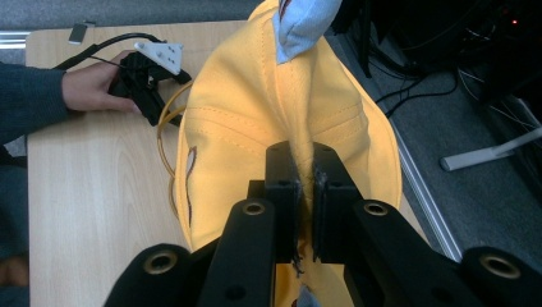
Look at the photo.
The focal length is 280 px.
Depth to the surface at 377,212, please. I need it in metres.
0.070 m
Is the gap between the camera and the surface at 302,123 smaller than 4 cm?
No
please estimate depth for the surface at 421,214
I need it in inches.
49.0 in
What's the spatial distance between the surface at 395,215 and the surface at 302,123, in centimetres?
4.3 cm
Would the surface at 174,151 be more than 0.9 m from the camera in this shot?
No
